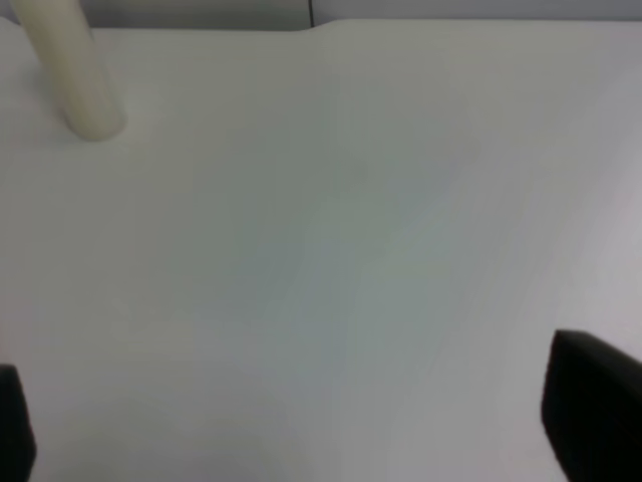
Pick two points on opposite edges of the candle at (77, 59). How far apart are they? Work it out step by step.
Actual size ~ 3.6 cm
Edge pixels: (47, 74), (96, 51)
Apparent size = sqrt((96 - 47)**2 + (74 - 51)**2) = 54 px
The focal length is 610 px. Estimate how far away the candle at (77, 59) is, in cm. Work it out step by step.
Distance = focal length * actual size / apparent size = 610 * 3.6 / 54 = 40.7 cm
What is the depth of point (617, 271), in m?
0.378
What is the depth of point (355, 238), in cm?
40.2
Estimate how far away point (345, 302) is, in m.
0.371
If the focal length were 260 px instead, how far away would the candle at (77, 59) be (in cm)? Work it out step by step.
Distance = focal length * actual size / apparent size = 260 * 3.6 / 54 = 17.3 cm
